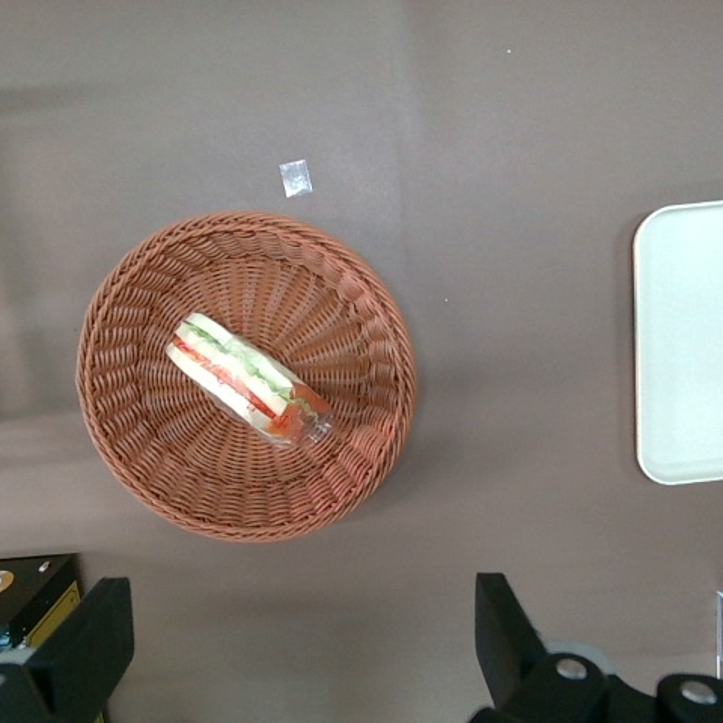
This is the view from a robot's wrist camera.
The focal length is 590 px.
If the sandwich were slid straight up to the top edge of the photo, would it still be in the left half?
[A] yes [B] no
=> [A]
If the gripper slid straight sideways into the sandwich, which side of the sandwich, as the camera sees it, would take the hit, right or left?
[A] right [B] left
=> [A]
